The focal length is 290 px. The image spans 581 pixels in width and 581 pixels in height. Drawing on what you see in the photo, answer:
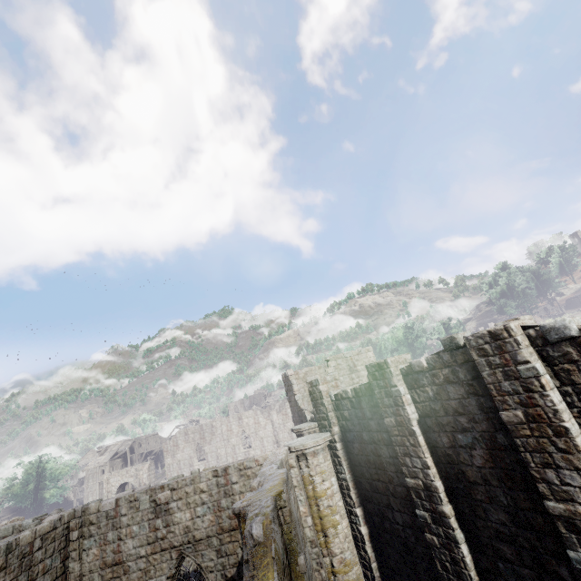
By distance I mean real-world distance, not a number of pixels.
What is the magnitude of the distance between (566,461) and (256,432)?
4841cm

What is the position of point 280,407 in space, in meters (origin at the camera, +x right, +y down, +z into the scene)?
(-1.93, 21.57, 53.72)

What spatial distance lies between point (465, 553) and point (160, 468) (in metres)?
75.2

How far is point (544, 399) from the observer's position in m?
6.74

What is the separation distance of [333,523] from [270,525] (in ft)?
25.6

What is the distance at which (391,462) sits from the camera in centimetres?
1129

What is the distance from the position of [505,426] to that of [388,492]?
19.7 feet

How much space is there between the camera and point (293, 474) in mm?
12234

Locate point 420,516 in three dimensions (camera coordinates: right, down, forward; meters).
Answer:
(4.38, 7.59, 9.77)

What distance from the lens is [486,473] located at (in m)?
8.30

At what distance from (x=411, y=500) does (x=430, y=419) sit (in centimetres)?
345

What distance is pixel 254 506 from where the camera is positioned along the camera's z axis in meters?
7.55

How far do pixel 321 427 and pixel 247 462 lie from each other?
13.1 feet

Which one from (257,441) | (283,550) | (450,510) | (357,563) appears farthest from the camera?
(257,441)

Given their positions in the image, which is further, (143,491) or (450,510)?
(143,491)

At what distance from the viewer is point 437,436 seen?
955cm

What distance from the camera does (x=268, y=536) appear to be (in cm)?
629

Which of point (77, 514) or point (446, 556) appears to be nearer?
point (446, 556)

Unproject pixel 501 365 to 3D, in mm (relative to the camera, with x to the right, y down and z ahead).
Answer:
(5418, 1923, 7457)

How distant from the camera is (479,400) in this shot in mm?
8344

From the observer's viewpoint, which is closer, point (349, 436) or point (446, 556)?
point (446, 556)

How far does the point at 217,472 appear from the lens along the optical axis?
1276 centimetres

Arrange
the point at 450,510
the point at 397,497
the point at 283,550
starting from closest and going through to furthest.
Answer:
1. the point at 283,550
2. the point at 450,510
3. the point at 397,497
